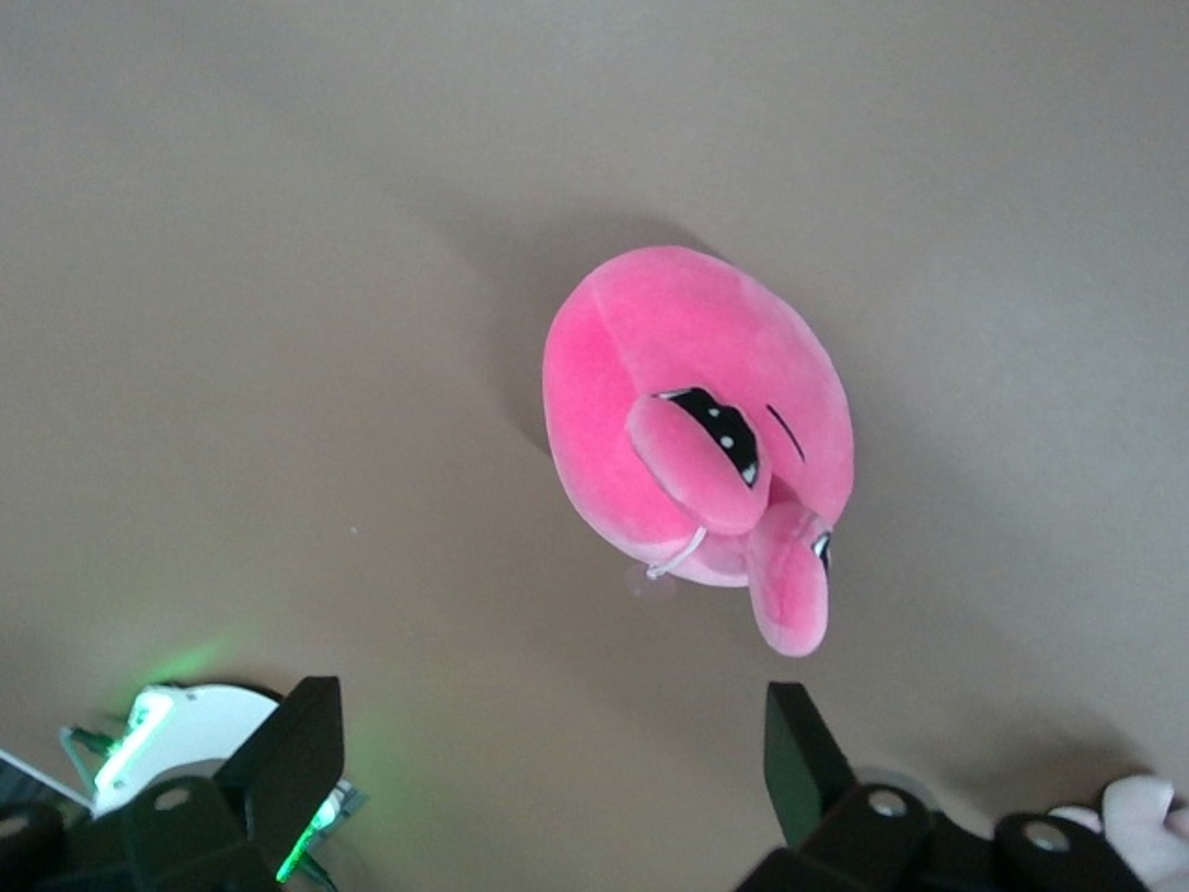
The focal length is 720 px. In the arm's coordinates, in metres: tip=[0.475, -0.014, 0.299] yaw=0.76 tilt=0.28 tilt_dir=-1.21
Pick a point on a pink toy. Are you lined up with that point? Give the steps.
Pink toy: pixel (699, 417)
Where the gripper would land: (617, 469)
Gap right in the image ≈ 0.034 m
Gap up in the image ≈ 0.036 m
Image right, in the arm's axes = (cos(yaw), sin(yaw)) = (cos(0.76), sin(0.76)) = (0.725, 0.689)
Image up, in the arm's axes = (-sin(yaw), cos(yaw)) = (-0.689, 0.725)
Move = gap right × image right + gap up × image up = 0.034 × (0.725, 0.689) + 0.036 × (-0.689, 0.725) = (0.000, 0.050) m
New position = tip + move = (0.475, -0.014) + (0.000, 0.050) = (0.475, 0.036) m
Distance to move = √(0.000² + 0.050²) = 0.050 m
Lined up (within 0.02 m)? 0.050 ≥ 0.02, so no
